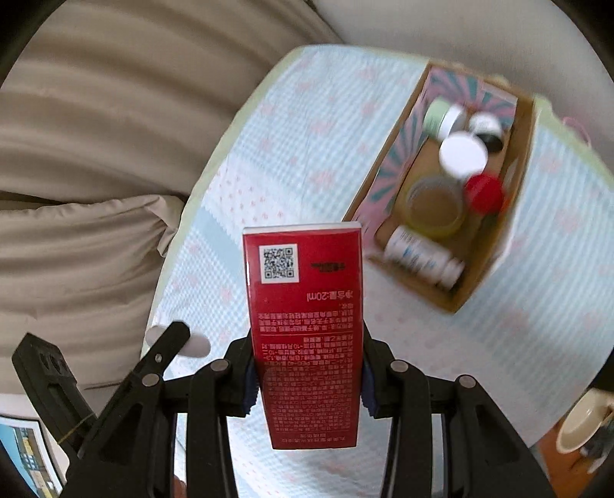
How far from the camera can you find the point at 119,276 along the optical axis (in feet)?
2.392

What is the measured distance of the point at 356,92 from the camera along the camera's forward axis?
385 mm

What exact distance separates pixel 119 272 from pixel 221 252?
0.553 metres

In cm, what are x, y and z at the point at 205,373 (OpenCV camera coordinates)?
(-3.6, 4.0, 7.1)

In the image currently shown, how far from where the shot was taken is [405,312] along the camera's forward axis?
33.0cm

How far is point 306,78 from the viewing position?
17.99 inches

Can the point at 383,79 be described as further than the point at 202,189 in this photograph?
No

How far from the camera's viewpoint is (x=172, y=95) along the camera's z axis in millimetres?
484

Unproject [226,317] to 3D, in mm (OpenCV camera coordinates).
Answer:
(-198, 140, 540)

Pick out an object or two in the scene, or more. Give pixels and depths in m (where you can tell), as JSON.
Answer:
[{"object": "red carton", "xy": [307, 326], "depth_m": 0.084}, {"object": "box", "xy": [522, 161]}]

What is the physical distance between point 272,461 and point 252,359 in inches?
22.78

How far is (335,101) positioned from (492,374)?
57.0cm

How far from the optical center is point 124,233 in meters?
0.628

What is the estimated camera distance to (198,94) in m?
0.554

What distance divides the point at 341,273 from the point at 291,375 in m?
0.046

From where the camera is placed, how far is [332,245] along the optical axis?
0.264 ft

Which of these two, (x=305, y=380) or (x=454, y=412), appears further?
(x=305, y=380)

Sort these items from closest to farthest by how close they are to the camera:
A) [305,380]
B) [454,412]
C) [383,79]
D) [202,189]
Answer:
[454,412] → [305,380] → [383,79] → [202,189]
